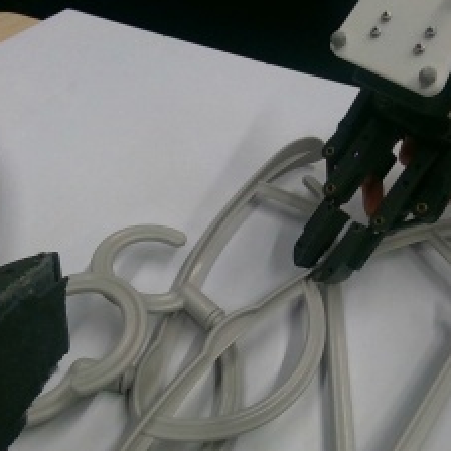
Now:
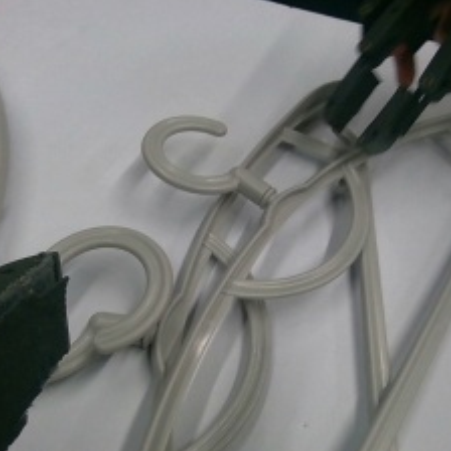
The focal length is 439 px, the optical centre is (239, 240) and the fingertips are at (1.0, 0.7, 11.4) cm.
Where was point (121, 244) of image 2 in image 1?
[101, 289]
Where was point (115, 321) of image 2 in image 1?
[94, 363]
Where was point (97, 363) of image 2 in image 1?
[75, 408]
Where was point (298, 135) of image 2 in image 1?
[272, 189]
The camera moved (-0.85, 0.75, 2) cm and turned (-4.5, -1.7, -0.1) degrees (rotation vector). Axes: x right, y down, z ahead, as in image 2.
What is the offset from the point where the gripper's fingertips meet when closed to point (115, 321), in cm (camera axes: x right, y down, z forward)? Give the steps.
Match in image 1: (94, 363)
Lens distortion: small
With the camera's turn undone = (94, 363) rotated by (4.5, 1.7, 0.1) degrees = (111, 325)
Disparity in x = 111 − 115 = -4 px, too small to triangulate
Depth ≈ 20.1 cm
Right of the camera = (x − centre x) × depth ÷ focal length = (115 − 239) × 20.1 ÷ 439 = -5.7 cm
Down from the camera = (y − centre y) × depth ÷ focal length = (321 − 240) × 20.1 ÷ 439 = 3.7 cm
Offset = (right, down, depth) − fingertips = (-5.7, 3.7, 20.1) − (1.0, 0.7, 11.4) = (-6.7, 3.0, 8.7) cm
Is that point where the fingertips would close? no
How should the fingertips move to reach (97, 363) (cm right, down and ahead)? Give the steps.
Match in image 1: (75, 408)
Lens distortion: small
With the camera's turn undone = (75, 408) rotated by (4.5, 1.7, 0.1) degrees = (93, 368)
Disparity in y = 368 − 363 = 5 px, too small to triangulate
Depth ≈ 19.6 cm
Right of the camera = (x − centre x) × depth ÷ focal length = (97 − 239) × 19.6 ÷ 439 = -6.3 cm
Down from the camera = (y − centre y) × depth ÷ focal length = (363 − 240) × 19.6 ÷ 439 = 5.5 cm
Offset = (right, down, depth) − fingertips = (-6.3, 5.5, 19.6) − (1.0, 0.7, 11.4) = (-7.3, 4.8, 8.2) cm
Is that point where the fingertips would close? no
